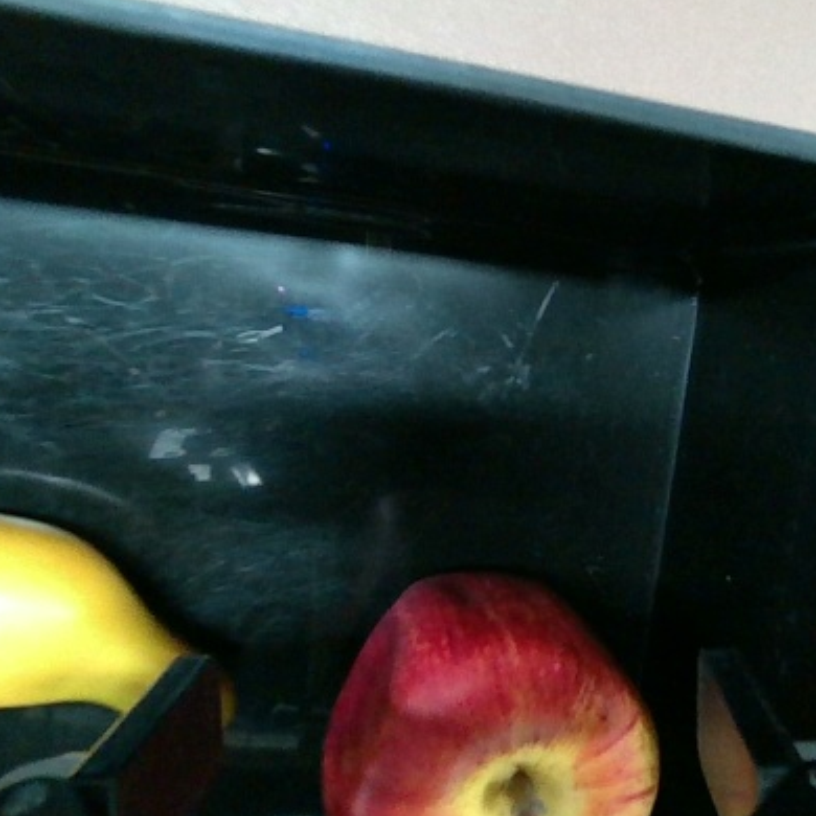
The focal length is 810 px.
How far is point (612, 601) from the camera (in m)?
0.225
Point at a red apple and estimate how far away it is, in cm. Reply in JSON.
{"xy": [492, 733], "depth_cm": 15.4}
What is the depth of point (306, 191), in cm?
18.8
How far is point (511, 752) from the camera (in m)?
0.156
